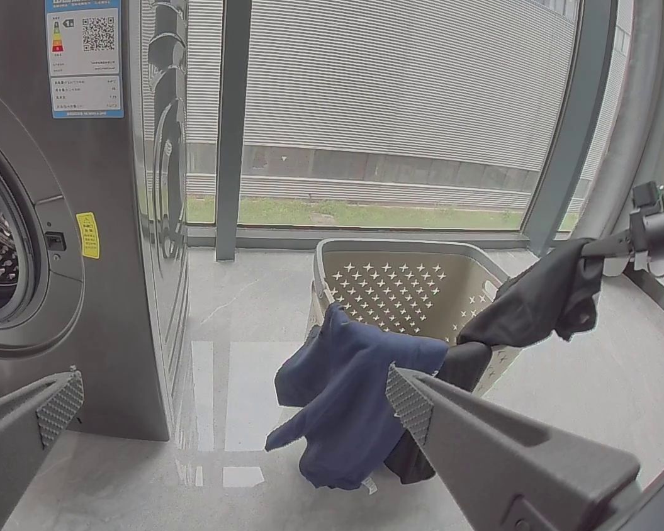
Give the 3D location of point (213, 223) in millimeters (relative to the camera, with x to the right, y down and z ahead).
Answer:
(-428, -149, 1135)

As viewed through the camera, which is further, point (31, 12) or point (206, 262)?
point (206, 262)

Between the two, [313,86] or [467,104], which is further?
[467,104]

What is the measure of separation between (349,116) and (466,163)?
0.58m

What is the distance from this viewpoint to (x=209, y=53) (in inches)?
30.66

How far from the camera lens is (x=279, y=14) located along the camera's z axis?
81.0cm

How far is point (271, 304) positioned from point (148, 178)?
717mm

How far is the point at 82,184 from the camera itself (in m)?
0.24

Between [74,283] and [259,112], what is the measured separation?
2.850 feet

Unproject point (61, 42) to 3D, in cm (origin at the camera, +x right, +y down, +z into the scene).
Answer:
(-20.6, -17.8, 16.0)

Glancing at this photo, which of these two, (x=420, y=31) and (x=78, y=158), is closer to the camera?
(x=78, y=158)

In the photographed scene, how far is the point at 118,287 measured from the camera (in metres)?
0.32

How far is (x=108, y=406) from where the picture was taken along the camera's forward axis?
44.8cm

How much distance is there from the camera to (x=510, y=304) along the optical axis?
0.50 metres

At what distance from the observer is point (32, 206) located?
0.24 m

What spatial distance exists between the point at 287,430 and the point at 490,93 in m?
1.35

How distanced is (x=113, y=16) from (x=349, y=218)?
3.939ft

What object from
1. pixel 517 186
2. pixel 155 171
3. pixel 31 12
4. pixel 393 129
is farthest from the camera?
pixel 517 186

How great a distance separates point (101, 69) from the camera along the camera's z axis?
0.612 ft

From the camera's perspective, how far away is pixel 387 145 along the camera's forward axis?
46.94 inches

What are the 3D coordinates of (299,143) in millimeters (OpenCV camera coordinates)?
(-101, -423, 1088)

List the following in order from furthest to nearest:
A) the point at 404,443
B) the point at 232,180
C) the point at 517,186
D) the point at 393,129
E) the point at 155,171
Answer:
the point at 517,186, the point at 393,129, the point at 232,180, the point at 404,443, the point at 155,171

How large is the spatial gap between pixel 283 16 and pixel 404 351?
0.97 metres
